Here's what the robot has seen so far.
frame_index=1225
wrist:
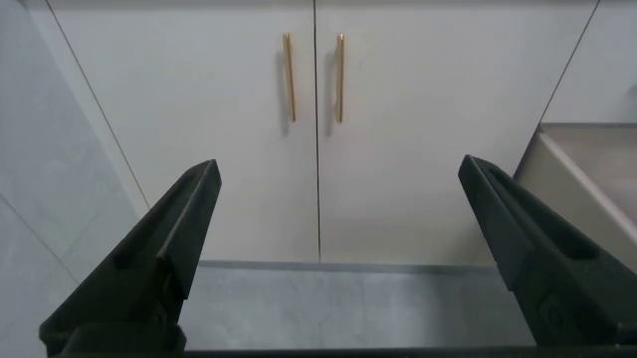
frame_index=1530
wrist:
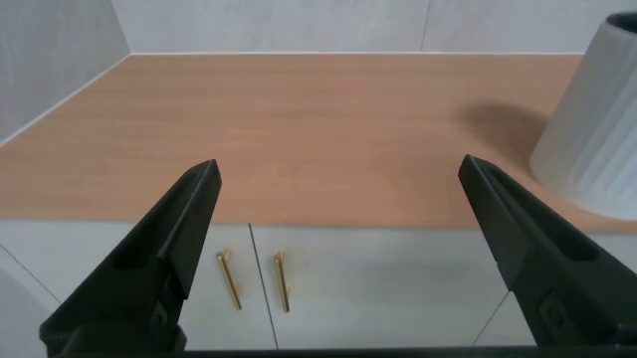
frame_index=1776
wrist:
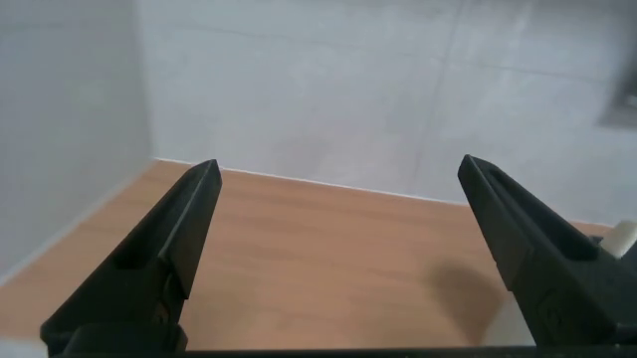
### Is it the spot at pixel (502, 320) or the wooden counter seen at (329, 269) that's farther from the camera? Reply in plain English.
Farther: the wooden counter seen at (329, 269)

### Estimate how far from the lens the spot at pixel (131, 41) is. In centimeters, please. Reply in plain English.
It's roughly 79.6 cm from the lens.

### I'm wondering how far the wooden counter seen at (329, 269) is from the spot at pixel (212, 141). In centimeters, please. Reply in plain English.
About 53.6 cm apart.

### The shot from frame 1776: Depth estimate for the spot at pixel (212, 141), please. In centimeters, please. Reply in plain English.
About 95.3 cm from the camera.

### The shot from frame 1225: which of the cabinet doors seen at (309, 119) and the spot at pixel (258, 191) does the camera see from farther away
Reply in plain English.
The spot at pixel (258, 191) is farther.

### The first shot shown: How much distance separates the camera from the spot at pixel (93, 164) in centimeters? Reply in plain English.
Roughly 64.3 cm.

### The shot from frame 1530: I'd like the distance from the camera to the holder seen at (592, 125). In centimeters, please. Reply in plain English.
Looks like 35.4 cm.

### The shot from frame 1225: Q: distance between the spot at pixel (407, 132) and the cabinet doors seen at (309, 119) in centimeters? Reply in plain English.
~18.9 cm

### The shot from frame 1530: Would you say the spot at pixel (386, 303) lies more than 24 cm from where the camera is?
Yes.

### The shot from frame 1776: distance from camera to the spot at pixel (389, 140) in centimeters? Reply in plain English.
Looks like 90.6 cm.

